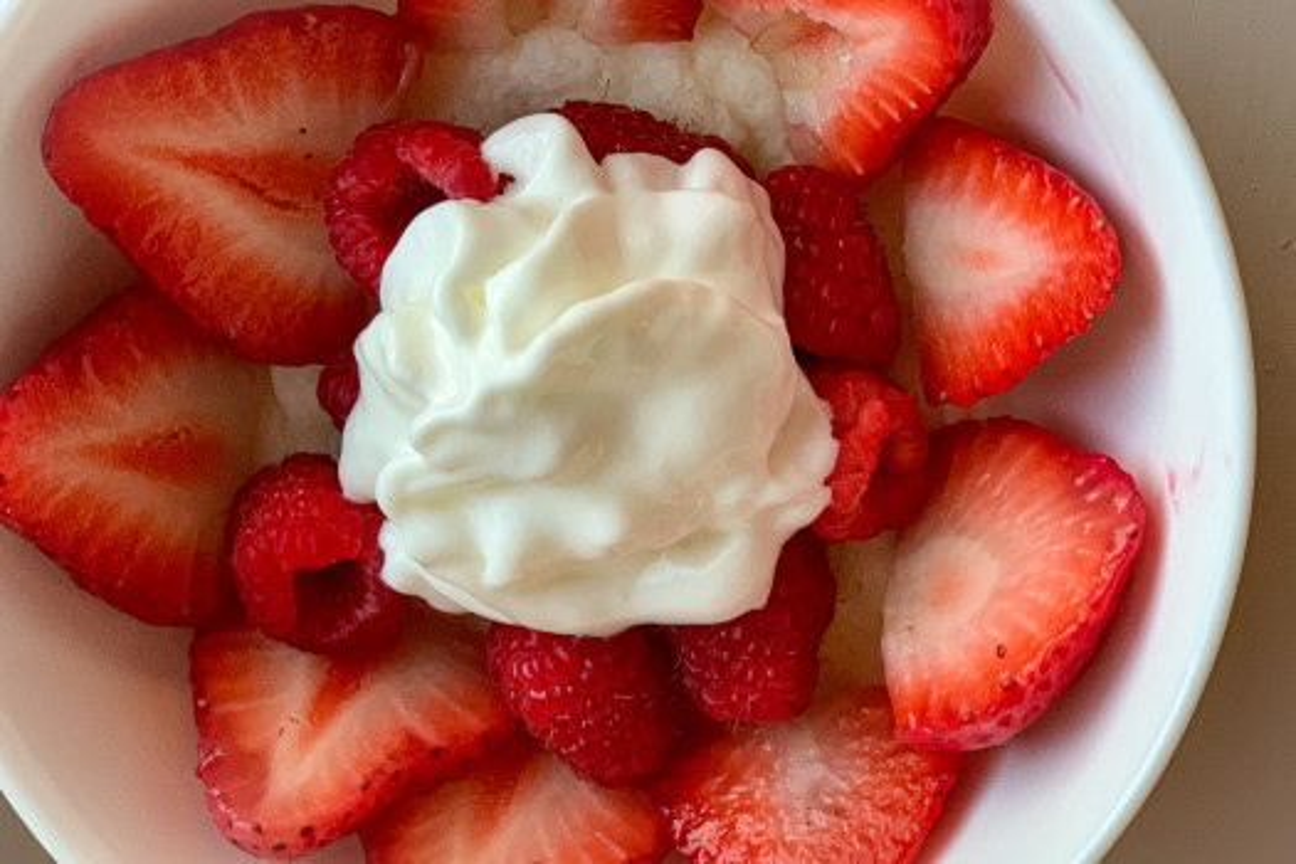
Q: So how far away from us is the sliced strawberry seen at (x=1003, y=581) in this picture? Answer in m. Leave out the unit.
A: 0.287
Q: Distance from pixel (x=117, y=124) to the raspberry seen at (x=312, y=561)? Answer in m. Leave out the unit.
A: 0.053
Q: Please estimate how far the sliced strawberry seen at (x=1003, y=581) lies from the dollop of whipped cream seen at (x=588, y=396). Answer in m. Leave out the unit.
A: 0.051
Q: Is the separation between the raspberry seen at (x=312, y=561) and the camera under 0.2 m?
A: Nope.
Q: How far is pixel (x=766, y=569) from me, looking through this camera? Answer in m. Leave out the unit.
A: 0.287
